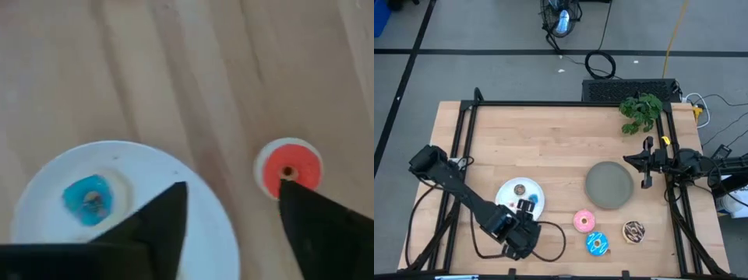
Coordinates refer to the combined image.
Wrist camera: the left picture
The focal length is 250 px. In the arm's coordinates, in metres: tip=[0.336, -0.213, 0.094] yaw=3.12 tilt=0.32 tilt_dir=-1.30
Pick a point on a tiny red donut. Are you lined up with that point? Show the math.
Tiny red donut: at (289, 162)
Going straight down, the gripper lands at: (231, 160)
Error right in the image ≈ 0.043 m
Error up in the image ≈ 0.001 m
Image right, in the arm's axes = (cos(yaw), sin(yaw)) = (cos(3.12), sin(3.12)) = (-1.000, 0.022)
Image up, in the arm's axes = (-sin(yaw), cos(yaw)) = (-0.022, -1.000)
Move = error right × image right + error up × image up = 0.043 × (-1.000, 0.022) + 0.001 × (-0.022, -1.000) = (-0.043, 0.000) m
New position = tip + move = (0.336, -0.213) + (-0.043, 0.000) = (0.293, -0.213) m
Distance to move = √((-0.043)² + 0.000²) = 0.043 m
Lined up (within 0.02 m)? 0.043 ≥ 0.02, so no
